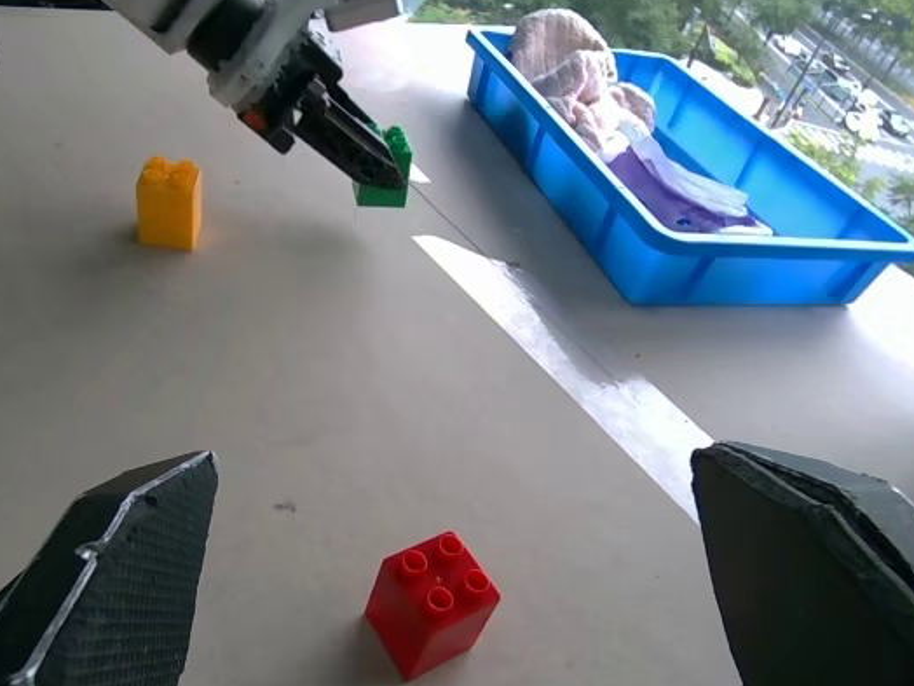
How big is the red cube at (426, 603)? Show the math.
Actual size ~ 4.3 cm
Opposite edges: (379, 633), (481, 570)
Apparent size = sqrt((481 - 379)**2 + (633 - 570)**2) = 120 px
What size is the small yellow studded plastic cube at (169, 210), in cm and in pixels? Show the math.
Actual size ~ 4.6 cm
Opposite edges: (169, 163), (169, 246)
Apparent size = 246 - 163 = 83 px
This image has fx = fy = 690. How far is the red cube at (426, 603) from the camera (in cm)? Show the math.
Depth = focal length * actual size / apparent size = 690 * 4.3 / 120 = 24.7 cm
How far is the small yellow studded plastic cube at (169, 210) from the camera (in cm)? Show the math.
Depth = focal length * actual size / apparent size = 690 * 4.6 / 83 = 38.2 cm
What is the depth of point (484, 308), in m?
0.423
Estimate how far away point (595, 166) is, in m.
0.470
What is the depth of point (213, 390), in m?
0.320
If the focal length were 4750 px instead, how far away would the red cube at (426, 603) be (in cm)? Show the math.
Depth = focal length * actual size / apparent size = 4750 * 4.3 / 120 = 170.2 cm
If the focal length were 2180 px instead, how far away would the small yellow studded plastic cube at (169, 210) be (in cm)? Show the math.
Depth = focal length * actual size / apparent size = 2180 * 4.6 / 83 = 120.8 cm
